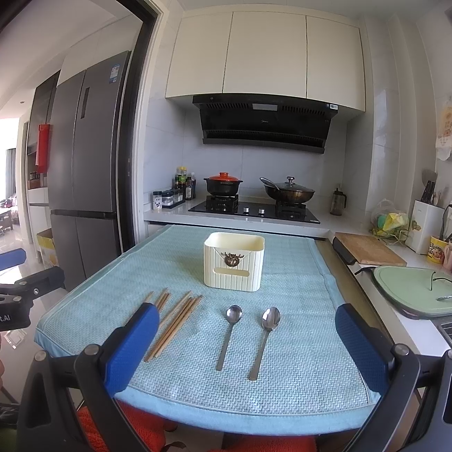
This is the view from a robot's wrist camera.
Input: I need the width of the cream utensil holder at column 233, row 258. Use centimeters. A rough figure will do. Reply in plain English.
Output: The cream utensil holder at column 233, row 258 is roughly 16 cm across.
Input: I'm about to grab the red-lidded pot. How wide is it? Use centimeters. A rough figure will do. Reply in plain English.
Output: The real-world width of the red-lidded pot is close to 20 cm.
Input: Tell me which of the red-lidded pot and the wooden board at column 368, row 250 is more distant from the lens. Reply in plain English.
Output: For the red-lidded pot versus the wooden board at column 368, row 250, the deeper object is the red-lidded pot.
